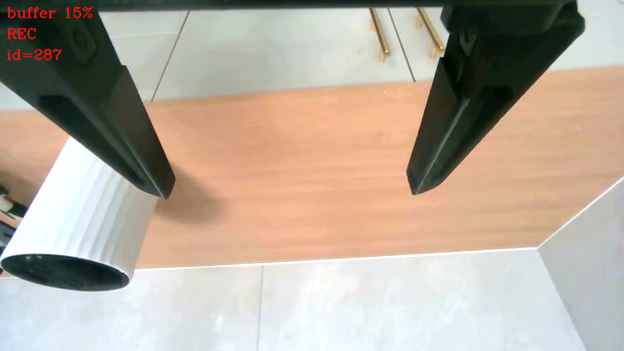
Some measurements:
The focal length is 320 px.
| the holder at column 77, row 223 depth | 14.0 inches |
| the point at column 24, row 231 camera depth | 13.4 inches |
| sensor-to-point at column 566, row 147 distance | 20.9 inches |
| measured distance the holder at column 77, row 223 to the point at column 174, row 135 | 6.8 inches |
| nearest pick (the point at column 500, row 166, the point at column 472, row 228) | The point at column 500, row 166 |
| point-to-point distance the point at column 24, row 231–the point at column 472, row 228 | 31.7 inches |
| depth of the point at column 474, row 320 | 29.8 inches |
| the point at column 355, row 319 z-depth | 30.6 inches |
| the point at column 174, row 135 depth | 18.7 inches |
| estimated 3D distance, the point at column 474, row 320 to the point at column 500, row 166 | 16.3 inches |
